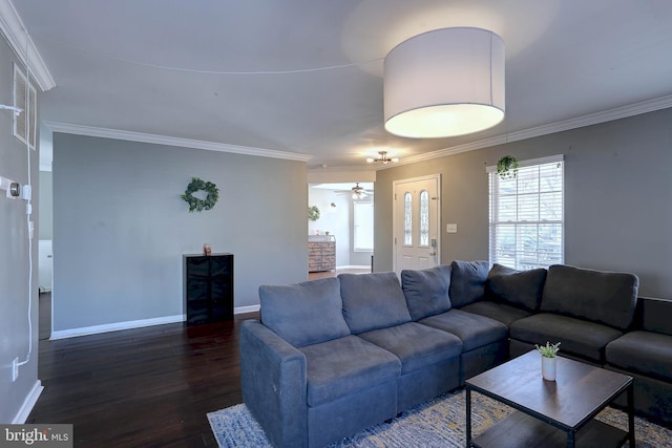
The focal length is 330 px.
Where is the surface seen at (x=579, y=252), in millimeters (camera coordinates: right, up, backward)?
(2837, -331, -3838)

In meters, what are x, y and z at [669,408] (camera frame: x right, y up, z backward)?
(2.17, -1.20, -2.14)

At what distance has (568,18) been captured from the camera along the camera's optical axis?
1.92 metres

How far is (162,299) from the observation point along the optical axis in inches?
178

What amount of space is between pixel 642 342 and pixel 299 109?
349cm

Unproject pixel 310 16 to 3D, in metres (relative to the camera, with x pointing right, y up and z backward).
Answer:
(-0.15, 1.19, -1.89)

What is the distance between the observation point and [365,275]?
2965mm

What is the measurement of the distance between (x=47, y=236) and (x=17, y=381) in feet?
19.2

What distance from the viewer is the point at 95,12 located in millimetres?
1880

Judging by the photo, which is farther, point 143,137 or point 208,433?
point 143,137

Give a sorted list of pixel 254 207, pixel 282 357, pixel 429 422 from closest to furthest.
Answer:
pixel 282 357
pixel 429 422
pixel 254 207

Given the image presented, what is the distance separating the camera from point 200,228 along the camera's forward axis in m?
4.81

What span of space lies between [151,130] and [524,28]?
4.16m

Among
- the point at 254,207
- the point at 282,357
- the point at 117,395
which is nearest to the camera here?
the point at 282,357

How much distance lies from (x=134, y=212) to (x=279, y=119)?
2.38 metres

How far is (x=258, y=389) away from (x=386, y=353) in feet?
2.89

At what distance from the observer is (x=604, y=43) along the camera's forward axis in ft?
7.20

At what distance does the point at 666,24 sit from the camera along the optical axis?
2.00 metres

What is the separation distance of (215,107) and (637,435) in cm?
425

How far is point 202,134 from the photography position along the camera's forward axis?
4.41 m

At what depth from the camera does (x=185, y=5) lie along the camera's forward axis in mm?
1811

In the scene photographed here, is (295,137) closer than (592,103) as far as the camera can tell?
No
